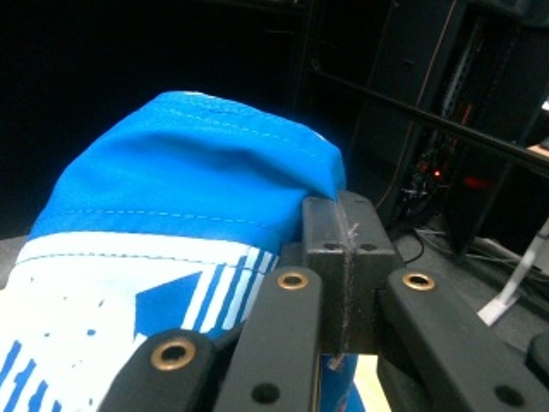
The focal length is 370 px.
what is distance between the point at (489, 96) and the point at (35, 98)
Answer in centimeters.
191 centimeters
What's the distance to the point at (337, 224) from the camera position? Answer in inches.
4 inches
